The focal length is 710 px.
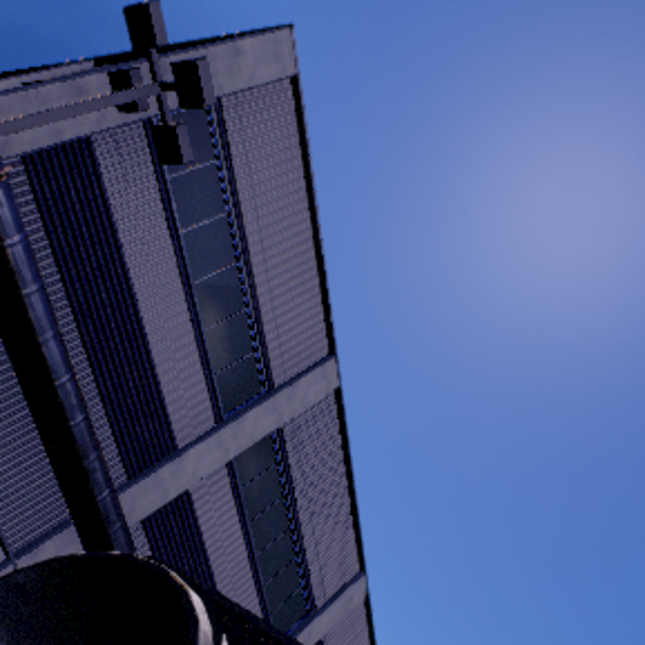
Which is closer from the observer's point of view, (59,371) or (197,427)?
(59,371)

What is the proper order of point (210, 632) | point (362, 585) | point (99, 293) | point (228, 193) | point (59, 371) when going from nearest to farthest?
point (210, 632)
point (59, 371)
point (99, 293)
point (228, 193)
point (362, 585)

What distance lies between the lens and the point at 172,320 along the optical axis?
1568cm

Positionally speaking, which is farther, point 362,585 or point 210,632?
point 362,585

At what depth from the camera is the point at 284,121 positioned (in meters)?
17.4

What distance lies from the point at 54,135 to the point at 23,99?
29.7 inches

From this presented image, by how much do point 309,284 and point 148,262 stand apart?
5.09 meters

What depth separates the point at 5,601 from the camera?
14.4 feet

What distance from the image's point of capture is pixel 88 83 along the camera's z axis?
1327 cm

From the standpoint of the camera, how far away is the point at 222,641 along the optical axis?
150 inches

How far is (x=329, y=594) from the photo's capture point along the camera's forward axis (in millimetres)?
21938

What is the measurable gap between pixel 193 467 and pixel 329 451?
211 inches

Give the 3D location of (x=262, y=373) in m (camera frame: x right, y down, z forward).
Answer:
(-1.57, 1.38, 18.13)

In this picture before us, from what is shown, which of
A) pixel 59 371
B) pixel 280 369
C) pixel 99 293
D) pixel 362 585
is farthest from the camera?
pixel 362 585

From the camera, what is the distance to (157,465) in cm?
1577

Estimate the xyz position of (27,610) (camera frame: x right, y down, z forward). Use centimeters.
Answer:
(-202, 197, 451)

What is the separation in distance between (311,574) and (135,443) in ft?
28.0

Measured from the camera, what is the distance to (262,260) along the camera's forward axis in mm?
17488

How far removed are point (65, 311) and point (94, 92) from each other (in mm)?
3985

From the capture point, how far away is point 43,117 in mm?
10810

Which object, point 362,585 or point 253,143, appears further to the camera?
point 362,585

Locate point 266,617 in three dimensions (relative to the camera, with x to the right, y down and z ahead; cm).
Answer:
(-163, 862, 1975)

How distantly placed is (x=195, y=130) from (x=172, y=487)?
25.8 feet
